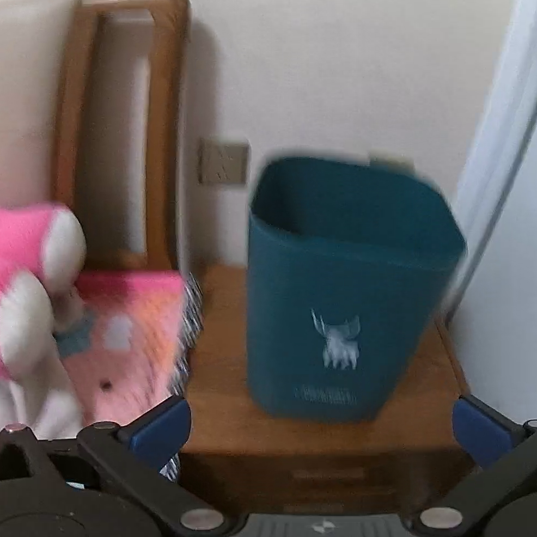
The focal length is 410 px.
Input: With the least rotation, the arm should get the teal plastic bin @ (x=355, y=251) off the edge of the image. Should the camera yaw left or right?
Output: left
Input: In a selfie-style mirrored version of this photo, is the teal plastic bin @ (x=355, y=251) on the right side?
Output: no
